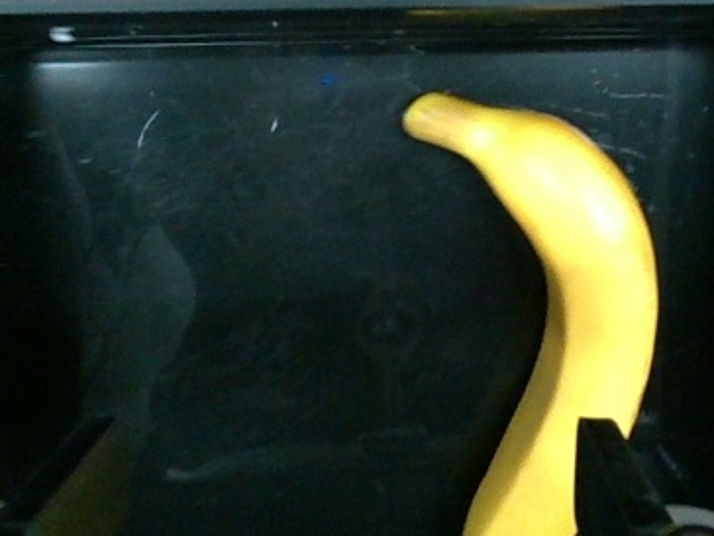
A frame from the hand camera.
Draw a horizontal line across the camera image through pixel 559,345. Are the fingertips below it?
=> Yes.
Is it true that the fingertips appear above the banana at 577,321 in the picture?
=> No.
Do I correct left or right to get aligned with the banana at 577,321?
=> Right.
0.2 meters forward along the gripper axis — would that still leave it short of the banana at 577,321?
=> No.
